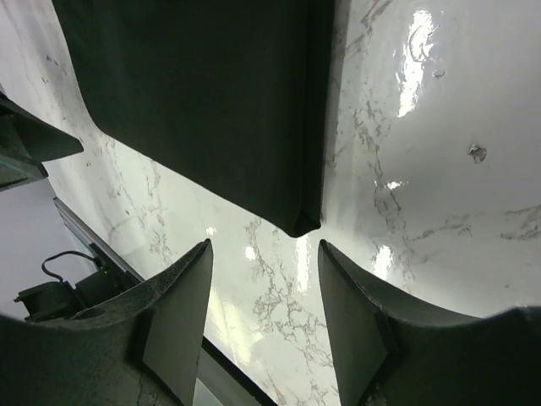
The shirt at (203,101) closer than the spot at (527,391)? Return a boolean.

false

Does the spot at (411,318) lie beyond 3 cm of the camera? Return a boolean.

true

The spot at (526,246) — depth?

around 10.6 cm

